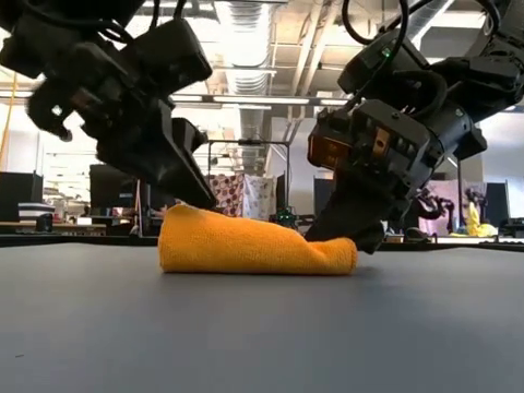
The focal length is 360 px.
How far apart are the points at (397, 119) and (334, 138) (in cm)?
9.0
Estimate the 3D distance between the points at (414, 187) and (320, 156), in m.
0.094
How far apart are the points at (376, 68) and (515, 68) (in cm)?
12.3
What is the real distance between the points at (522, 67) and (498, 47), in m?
0.029
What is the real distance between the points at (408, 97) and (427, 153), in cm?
11.7
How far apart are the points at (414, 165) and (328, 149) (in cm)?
11.1
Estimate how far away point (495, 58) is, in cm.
32.7
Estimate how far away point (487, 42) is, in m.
0.339
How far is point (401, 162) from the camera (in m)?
0.305
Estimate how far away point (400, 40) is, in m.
0.354
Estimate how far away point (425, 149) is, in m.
0.234
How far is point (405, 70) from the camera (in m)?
0.331
